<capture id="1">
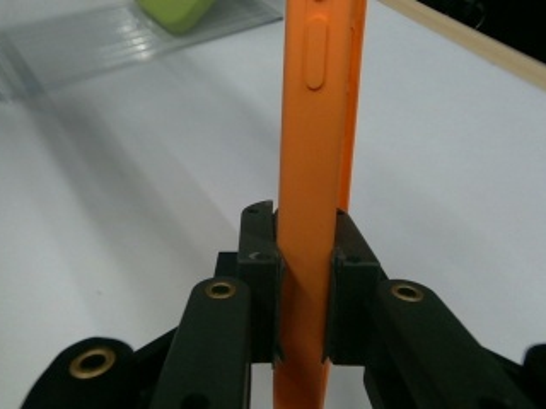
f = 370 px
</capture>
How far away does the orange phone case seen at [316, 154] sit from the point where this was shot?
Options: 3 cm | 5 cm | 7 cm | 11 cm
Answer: 7 cm
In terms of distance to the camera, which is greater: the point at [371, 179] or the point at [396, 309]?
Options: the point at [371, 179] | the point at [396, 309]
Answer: the point at [371, 179]
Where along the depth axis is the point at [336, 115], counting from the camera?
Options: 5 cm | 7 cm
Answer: 7 cm
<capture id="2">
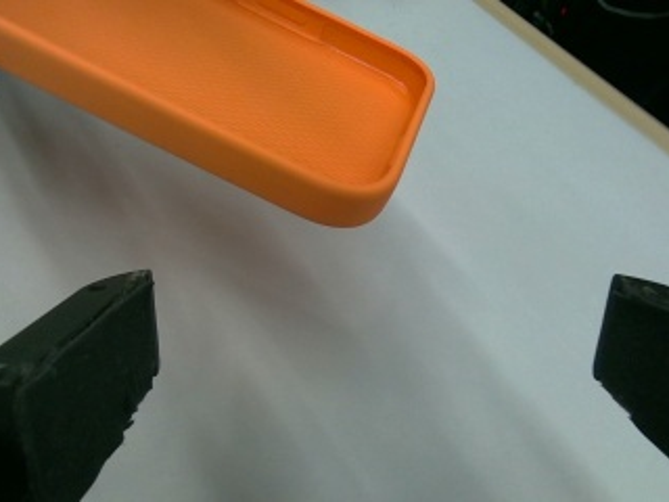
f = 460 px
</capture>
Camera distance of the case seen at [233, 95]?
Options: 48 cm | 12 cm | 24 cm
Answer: 12 cm
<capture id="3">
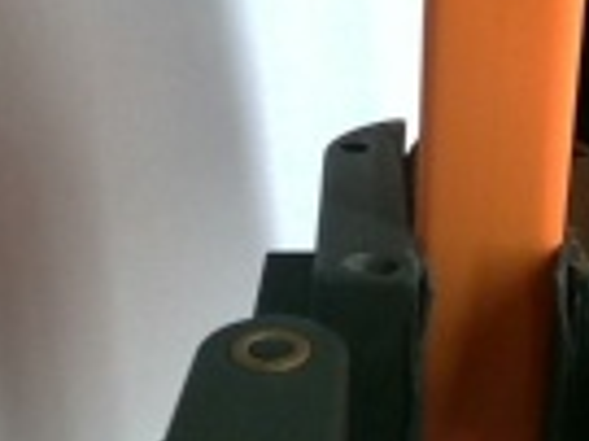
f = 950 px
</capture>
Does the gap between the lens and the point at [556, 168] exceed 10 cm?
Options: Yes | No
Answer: No
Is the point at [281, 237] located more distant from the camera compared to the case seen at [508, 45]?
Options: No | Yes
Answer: Yes
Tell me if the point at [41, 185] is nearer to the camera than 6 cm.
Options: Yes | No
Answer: No
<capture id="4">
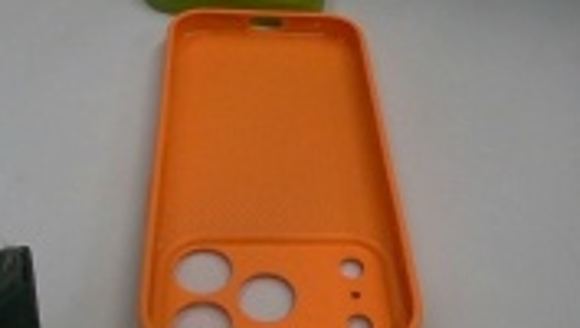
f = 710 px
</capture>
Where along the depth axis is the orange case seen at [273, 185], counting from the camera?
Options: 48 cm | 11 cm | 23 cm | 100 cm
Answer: 23 cm
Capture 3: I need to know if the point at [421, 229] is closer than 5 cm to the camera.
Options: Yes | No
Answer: No
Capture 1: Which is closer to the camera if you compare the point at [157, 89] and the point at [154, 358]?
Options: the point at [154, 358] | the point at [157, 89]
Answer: the point at [154, 358]
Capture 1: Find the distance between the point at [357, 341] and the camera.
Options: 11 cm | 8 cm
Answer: 8 cm
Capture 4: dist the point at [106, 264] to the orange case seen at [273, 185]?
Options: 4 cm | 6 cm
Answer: 6 cm
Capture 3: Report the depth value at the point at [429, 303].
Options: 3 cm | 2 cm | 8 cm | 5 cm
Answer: 8 cm
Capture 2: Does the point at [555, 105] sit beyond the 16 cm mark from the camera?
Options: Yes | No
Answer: Yes
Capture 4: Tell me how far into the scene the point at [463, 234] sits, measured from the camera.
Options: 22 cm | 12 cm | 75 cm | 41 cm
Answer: 22 cm
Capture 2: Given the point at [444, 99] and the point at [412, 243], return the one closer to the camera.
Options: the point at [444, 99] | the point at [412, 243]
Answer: the point at [412, 243]
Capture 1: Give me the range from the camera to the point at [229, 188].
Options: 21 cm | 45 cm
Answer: 21 cm
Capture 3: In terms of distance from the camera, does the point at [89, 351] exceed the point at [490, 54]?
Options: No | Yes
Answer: Yes
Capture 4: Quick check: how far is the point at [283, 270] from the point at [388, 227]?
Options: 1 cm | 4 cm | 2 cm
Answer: 4 cm
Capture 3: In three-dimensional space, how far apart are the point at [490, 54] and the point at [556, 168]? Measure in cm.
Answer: 1 cm
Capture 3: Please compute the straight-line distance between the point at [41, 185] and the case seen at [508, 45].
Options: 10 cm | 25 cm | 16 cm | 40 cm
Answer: 10 cm
